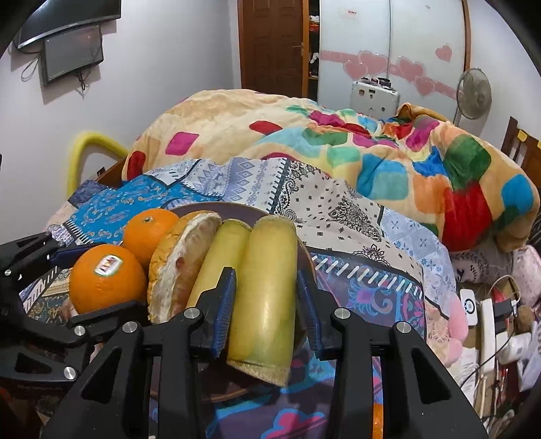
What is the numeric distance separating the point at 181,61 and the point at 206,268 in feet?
6.571

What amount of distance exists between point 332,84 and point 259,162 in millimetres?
1670

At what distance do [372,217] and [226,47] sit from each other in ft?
8.679

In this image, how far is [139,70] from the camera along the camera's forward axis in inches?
38.61

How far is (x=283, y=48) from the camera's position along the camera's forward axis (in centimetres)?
176.8

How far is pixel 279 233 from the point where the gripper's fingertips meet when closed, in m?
0.034

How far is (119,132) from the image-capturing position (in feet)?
3.451

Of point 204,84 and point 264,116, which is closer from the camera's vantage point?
point 264,116

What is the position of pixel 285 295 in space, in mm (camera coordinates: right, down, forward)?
(12, 40, 112)

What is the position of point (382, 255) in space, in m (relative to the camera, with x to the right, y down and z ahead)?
(0.113, 0.030, 0.177)

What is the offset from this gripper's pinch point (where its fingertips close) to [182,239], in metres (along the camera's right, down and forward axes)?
(-0.057, -0.026, 0.005)

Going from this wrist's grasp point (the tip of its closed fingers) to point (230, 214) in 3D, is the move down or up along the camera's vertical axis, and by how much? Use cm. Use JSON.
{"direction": "up", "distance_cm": 4.6}

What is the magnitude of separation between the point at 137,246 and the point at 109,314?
0.071 m

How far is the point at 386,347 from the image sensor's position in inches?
2.38

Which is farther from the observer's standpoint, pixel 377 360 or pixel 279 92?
pixel 279 92

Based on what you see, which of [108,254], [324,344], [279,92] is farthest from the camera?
[279,92]

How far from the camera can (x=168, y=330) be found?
65 millimetres

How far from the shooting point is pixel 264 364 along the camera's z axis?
3.25 inches

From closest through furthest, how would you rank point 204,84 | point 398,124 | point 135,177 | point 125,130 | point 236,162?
point 236,162 < point 135,177 < point 398,124 < point 125,130 < point 204,84

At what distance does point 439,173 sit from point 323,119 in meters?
0.493

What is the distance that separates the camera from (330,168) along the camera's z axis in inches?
15.69

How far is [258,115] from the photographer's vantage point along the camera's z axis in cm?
59.7

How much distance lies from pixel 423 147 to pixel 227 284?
0.703m

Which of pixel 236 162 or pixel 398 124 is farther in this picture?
pixel 398 124

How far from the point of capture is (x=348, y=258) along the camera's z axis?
0.585 ft

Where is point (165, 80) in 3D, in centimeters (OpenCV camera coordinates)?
(-79.9, -116.9, 126.0)

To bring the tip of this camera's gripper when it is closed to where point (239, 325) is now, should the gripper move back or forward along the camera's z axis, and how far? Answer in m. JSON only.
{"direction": "back", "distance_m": 0.030}
